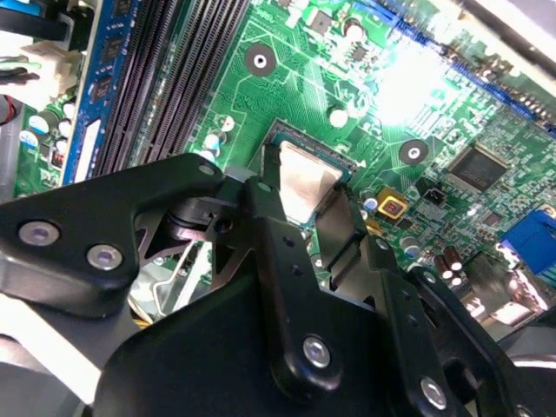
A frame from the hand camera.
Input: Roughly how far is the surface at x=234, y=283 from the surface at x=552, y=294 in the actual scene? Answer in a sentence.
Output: The estimated distance from the surface at x=552, y=294 to the surface at x=234, y=283 is 15.2 cm.
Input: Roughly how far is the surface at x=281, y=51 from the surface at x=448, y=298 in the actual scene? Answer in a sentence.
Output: The estimated distance from the surface at x=448, y=298 to the surface at x=281, y=51 is 10.7 cm.
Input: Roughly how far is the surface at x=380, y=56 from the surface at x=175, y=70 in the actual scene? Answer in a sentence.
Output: The estimated distance from the surface at x=175, y=70 to the surface at x=380, y=56 is 7.9 cm.
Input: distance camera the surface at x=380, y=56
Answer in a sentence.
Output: The surface at x=380, y=56 lies at roughly 12.9 cm from the camera.
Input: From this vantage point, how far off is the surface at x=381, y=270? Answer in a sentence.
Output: Seen from the camera, the surface at x=381, y=270 lies at a depth of 10.6 cm.
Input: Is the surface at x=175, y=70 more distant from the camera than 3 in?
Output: Yes
